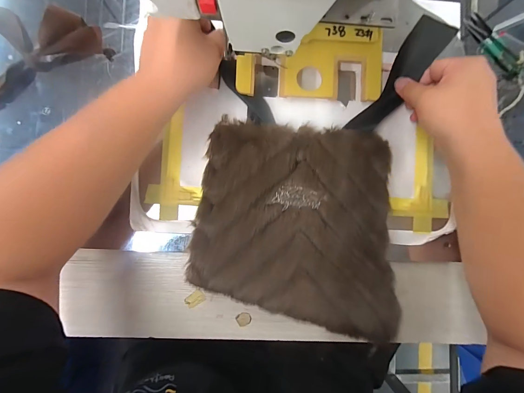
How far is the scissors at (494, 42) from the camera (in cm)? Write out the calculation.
Opposite edges: (464, 23), (521, 72)
True span parallel to the image plane ≈ 10.4 cm
Span in the image = √((521 - 464)² + (72 - 23)²) = 75 px
Focal length ≈ 260 px
Distance = focal length · true span / span in the image = 260 · 10.4 / 75 = 36.1 cm
